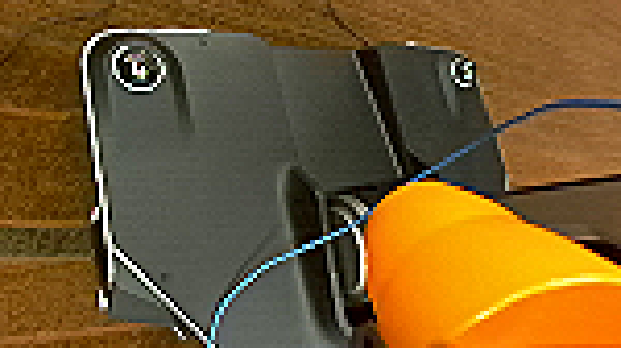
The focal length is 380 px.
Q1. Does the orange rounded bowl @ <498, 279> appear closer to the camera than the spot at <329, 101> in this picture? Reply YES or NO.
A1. YES

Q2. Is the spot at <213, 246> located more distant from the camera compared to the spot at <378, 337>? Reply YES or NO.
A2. YES

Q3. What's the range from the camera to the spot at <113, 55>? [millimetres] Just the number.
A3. 417

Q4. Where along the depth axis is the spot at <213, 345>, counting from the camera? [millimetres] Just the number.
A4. 380

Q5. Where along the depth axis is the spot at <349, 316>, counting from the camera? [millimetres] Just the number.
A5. 431

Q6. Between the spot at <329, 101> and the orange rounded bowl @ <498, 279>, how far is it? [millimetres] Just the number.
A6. 483

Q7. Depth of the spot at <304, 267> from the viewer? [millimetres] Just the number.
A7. 430

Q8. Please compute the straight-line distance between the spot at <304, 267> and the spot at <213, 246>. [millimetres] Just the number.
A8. 105

